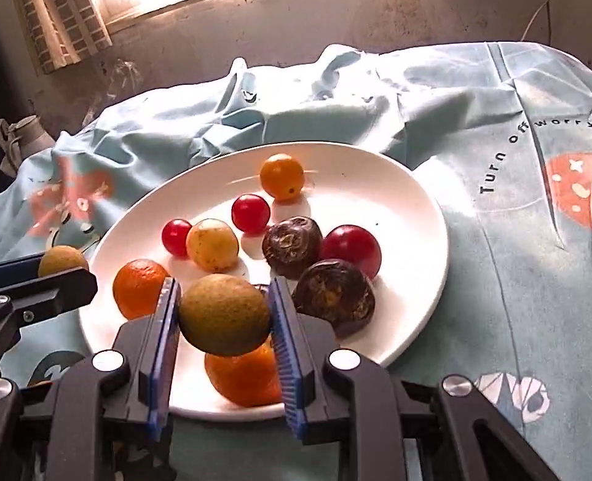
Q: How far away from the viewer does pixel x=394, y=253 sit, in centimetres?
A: 25.0 centimetres
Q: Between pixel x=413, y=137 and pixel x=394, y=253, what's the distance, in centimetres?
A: 13.9 centimetres
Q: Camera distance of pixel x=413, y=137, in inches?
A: 13.1 inches
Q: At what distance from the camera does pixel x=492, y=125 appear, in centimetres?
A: 31.9 centimetres
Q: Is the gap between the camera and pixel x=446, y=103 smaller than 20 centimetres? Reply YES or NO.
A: NO
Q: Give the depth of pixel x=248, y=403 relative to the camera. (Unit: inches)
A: 6.5 inches
